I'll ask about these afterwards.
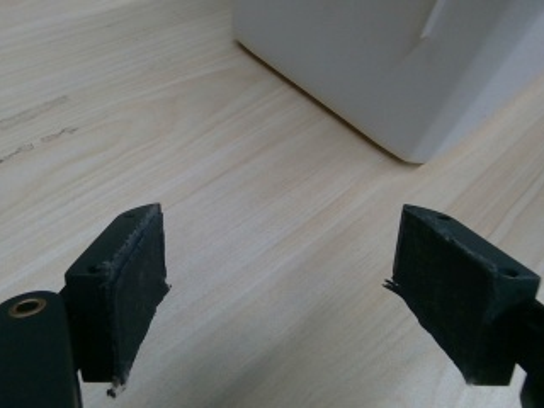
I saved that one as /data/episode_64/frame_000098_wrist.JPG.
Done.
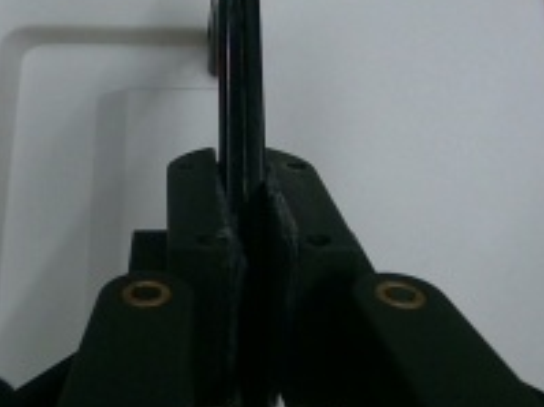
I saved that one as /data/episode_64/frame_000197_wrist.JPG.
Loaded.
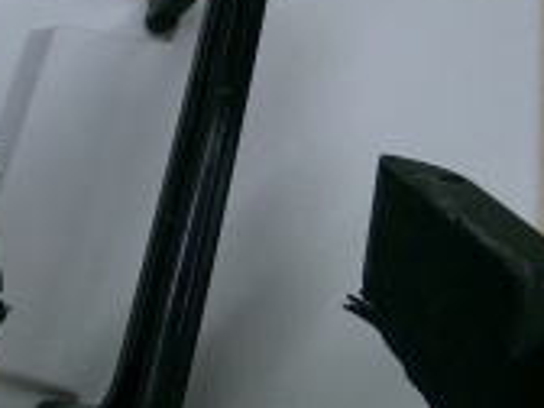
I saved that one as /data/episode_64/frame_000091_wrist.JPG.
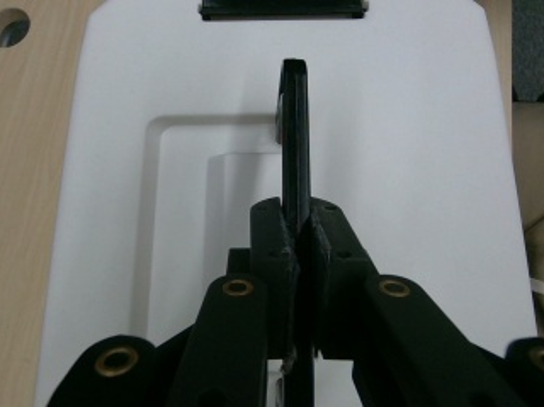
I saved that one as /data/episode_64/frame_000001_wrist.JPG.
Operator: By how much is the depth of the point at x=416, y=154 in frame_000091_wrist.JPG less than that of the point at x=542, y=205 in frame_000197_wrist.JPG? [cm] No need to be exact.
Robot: 3
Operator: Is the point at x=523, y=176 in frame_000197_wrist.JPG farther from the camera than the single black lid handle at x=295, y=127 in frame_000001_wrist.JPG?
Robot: yes
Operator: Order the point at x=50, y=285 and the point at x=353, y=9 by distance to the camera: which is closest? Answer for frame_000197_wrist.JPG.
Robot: point at x=50, y=285
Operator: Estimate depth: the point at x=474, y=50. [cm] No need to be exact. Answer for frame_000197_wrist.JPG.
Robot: 20
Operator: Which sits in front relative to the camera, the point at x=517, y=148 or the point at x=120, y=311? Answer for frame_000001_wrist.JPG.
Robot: point at x=120, y=311
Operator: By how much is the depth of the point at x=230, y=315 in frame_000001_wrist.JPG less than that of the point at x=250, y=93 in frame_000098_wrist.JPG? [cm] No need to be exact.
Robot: 16
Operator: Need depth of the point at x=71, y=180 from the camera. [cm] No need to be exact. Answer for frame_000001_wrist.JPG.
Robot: 19
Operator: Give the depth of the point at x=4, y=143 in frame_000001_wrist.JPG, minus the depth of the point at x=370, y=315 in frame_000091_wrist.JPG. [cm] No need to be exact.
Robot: 25
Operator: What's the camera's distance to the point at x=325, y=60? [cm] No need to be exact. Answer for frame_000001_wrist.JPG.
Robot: 20
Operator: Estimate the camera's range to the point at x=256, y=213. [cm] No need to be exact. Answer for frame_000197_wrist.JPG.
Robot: 10
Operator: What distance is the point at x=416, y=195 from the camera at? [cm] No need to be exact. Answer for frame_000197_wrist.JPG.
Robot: 19
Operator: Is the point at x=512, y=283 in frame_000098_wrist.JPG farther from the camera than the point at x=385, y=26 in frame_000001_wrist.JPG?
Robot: no
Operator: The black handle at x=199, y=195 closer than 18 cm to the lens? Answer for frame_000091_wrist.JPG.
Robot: yes
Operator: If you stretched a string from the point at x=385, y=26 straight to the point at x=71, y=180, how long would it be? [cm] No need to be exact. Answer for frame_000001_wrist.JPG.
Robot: 19
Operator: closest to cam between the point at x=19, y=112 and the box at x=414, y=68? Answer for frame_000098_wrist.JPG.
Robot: box at x=414, y=68
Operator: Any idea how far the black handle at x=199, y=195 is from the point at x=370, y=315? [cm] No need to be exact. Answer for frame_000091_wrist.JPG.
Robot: 3
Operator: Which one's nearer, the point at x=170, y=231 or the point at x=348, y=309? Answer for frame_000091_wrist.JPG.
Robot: point at x=170, y=231
